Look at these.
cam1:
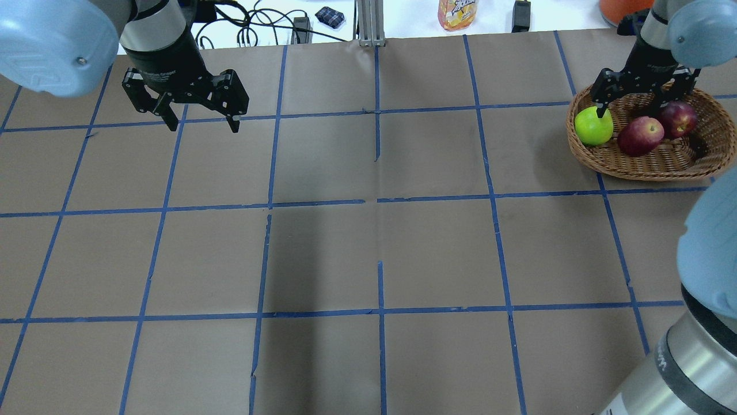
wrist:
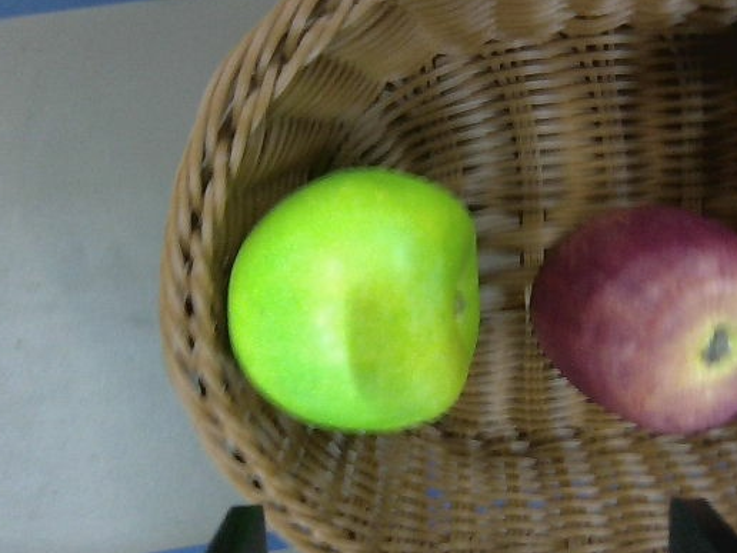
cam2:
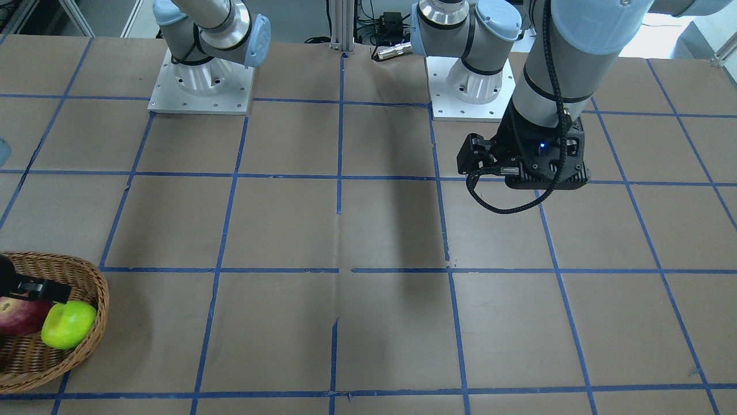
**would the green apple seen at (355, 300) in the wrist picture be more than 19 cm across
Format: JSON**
{"result": false}

